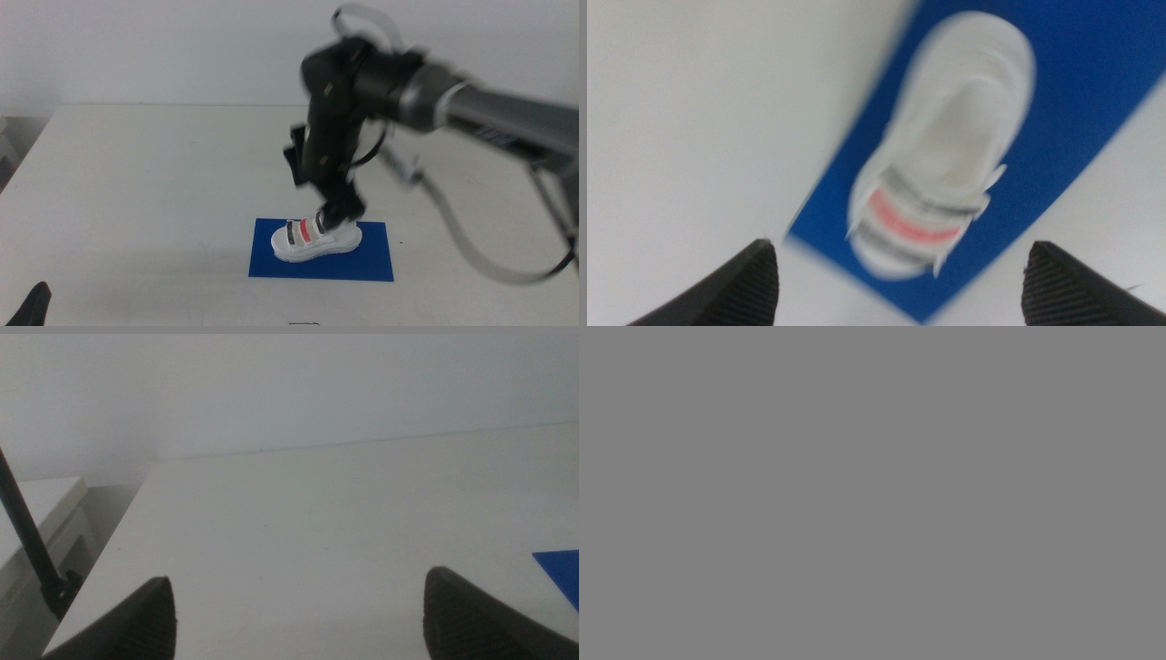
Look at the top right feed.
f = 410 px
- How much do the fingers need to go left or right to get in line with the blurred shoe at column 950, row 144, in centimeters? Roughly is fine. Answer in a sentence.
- The side-to-side move that centers the gripper on the blurred shoe at column 950, row 144 is 3 cm right.
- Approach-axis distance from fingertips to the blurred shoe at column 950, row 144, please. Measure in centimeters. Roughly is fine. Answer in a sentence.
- Depth-wise, along the approach, the blurred shoe at column 950, row 144 lies in front of the fingers by 8 cm.
